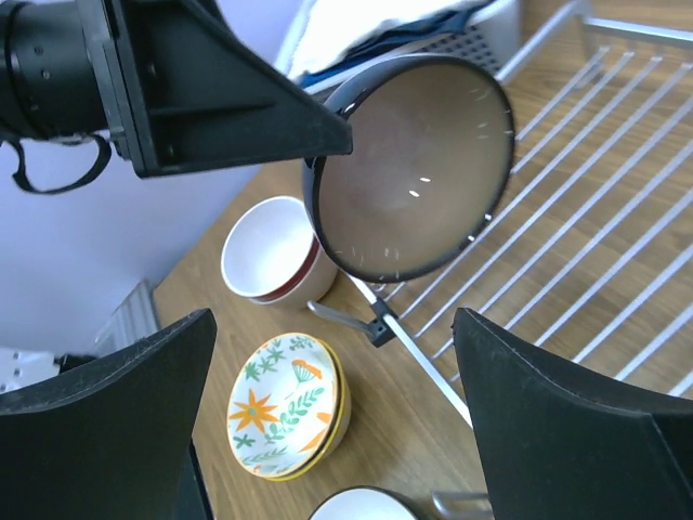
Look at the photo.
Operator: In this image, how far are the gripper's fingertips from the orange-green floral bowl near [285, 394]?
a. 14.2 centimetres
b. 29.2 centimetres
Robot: b. 29.2 centimetres
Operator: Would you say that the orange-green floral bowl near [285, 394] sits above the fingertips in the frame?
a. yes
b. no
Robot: b. no
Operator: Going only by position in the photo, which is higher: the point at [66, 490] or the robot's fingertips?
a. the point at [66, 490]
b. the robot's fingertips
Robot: b. the robot's fingertips
